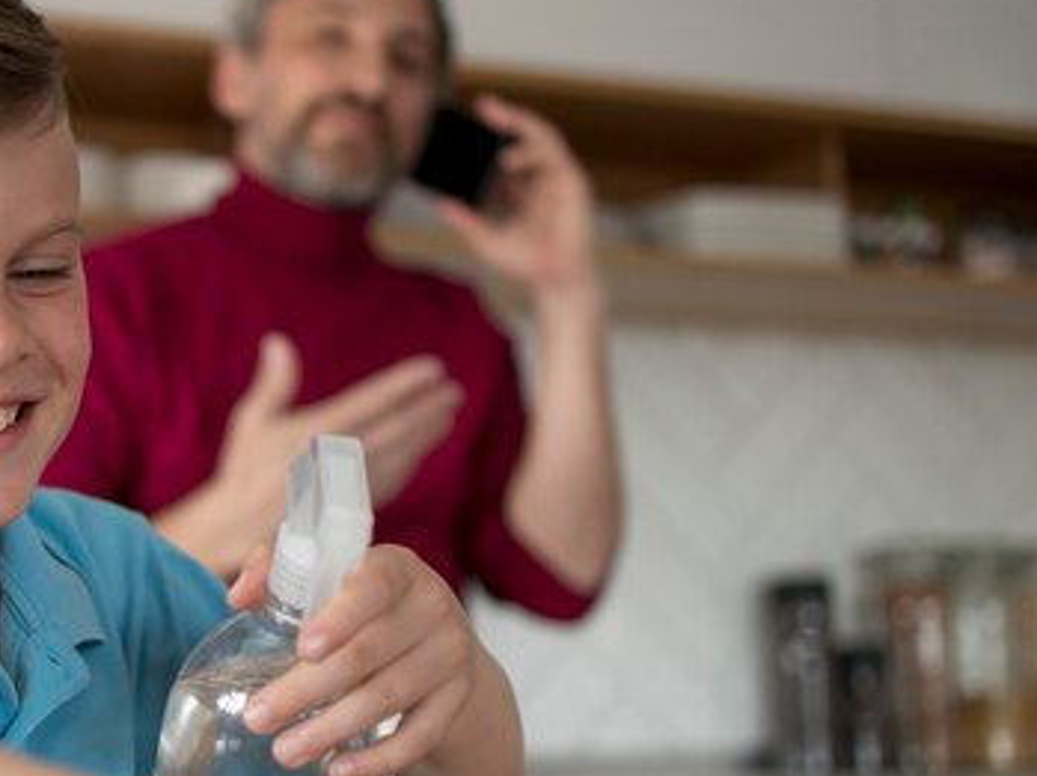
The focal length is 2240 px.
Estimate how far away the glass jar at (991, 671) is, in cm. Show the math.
Edge pixels: (979, 545), (992, 771)
Real size ~ 32.0 cm
Apparent size = sqrt((992 - 979)**2 + (771 - 545)**2) = 226 px
Distance = focal length * real size / apparent size = 2240 * 32.0 / 226 = 317.2 cm
